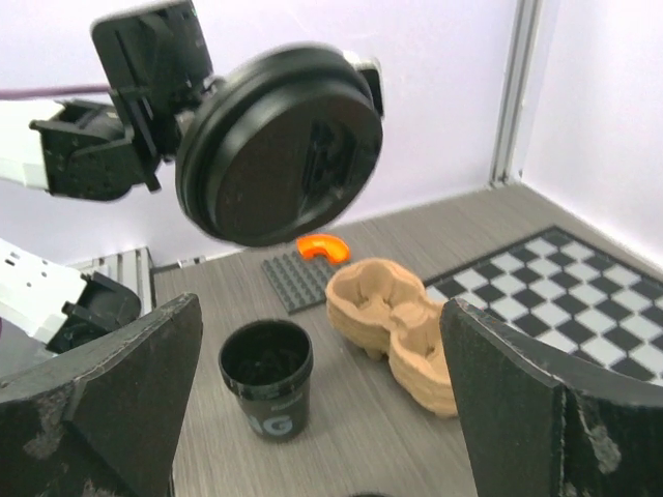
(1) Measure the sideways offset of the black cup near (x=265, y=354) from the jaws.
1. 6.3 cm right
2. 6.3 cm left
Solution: 2.
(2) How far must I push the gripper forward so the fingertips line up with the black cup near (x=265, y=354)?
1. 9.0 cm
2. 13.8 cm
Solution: 2.
